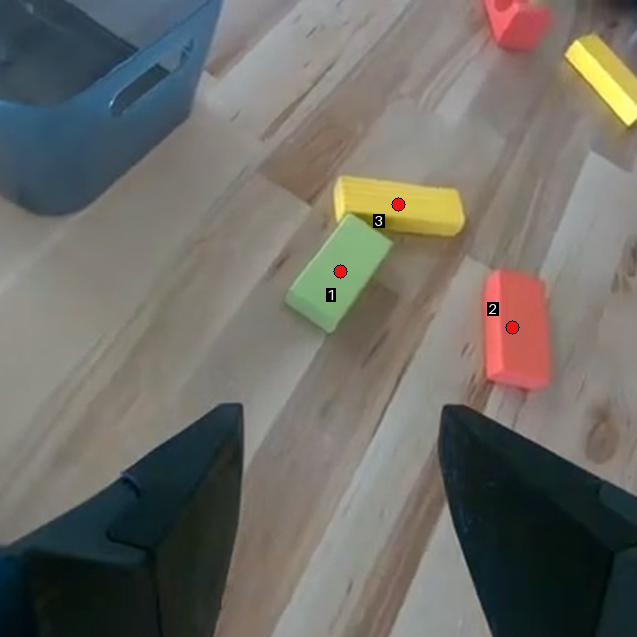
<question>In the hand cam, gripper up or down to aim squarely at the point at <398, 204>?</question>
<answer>up</answer>
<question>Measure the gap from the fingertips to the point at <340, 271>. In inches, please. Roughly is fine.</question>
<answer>~8in</answer>
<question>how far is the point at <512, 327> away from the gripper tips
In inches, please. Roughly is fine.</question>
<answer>~9in</answer>
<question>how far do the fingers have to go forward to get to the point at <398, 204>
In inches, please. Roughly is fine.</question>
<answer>~9in</answer>
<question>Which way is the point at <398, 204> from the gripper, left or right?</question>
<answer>right</answer>
